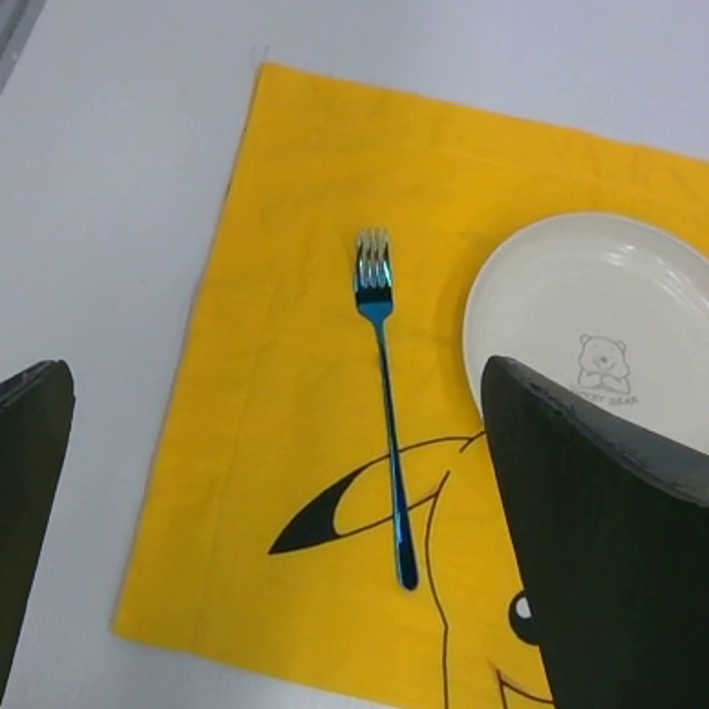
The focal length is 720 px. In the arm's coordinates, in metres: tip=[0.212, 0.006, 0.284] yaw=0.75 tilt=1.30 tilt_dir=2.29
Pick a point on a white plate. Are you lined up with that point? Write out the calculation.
White plate: pixel (609, 304)
Spot straight below the gripper: (228, 524)
Gap right in the image ≈ 0.243 m
Gap up in the image ≈ 0.138 m
Image right, in the arm's axes = (cos(yaw), sin(yaw)) = (cos(0.75), sin(0.75)) = (0.732, 0.682)
Image up, in the arm's axes = (-sin(yaw), cos(yaw)) = (-0.682, 0.732)
Move = gap right * image right + gap up * image up = 0.243 * (0.732, 0.682) + 0.138 * (-0.682, 0.732) = (0.084, 0.267) m
Goal = tip + move = (0.212, 0.006) + (0.084, 0.267) = (0.296, 0.273) m
Distance to move = sqrt(0.084^2 + 0.267^2) = 0.280 m
Lined up (within 0.02 m)? 0.280 >= 0.02, so no
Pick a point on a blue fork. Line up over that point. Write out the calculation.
Blue fork: pixel (373, 258)
Spot straight below the gripper: (228, 524)
Gap right in the image ≈ 0.088 m
Gap up in the image ≈ 0.162 m
Image right, in the arm's axes = (cos(yaw), sin(yaw)) = (cos(0.75), sin(0.75)) = (0.732, 0.682)
Image up, in the arm's axes = (-sin(yaw), cos(yaw)) = (-0.682, 0.732)
Move = gap right * image right + gap up * image up = 0.088 * (0.732, 0.682) + 0.162 * (-0.682, 0.732) = (-0.046, 0.179) m
Goal = tip + move = (0.212, 0.006) + (-0.046, 0.179) = (0.166, 0.185) m
Distance to move = sqrt((-0.046)^2 + 0.179^2) = 0.185 m
Lined up before moving (within 0.02 m)? 0.185 >= 0.02, so no
